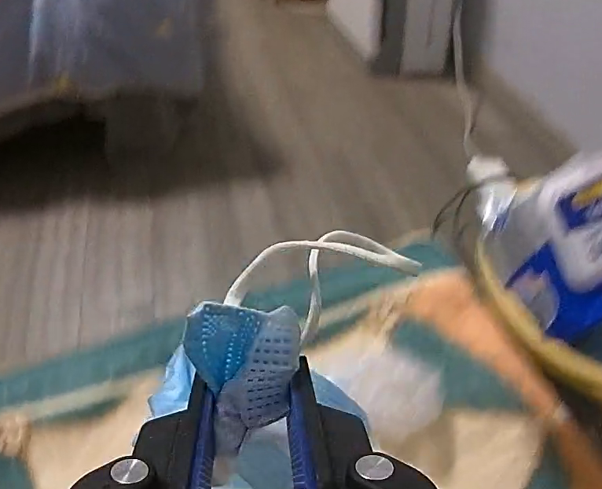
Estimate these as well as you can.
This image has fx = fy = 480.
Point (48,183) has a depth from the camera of 90.8 cm.
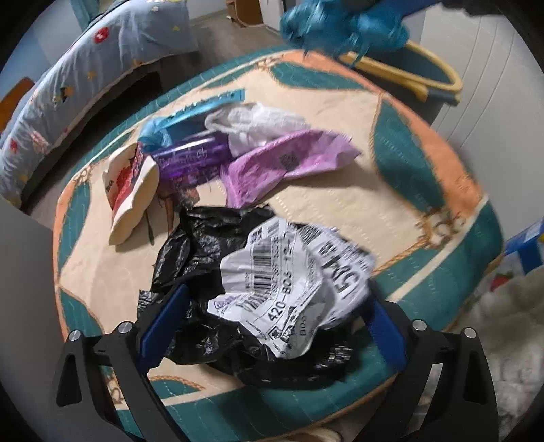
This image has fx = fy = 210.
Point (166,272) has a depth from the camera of 12.6 cm.
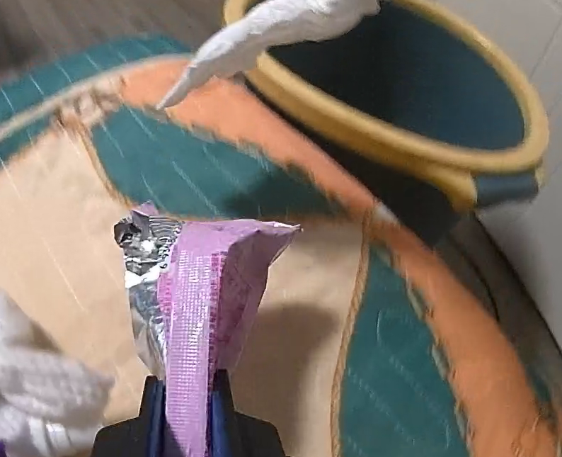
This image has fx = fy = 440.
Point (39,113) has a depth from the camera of 21.3 cm.
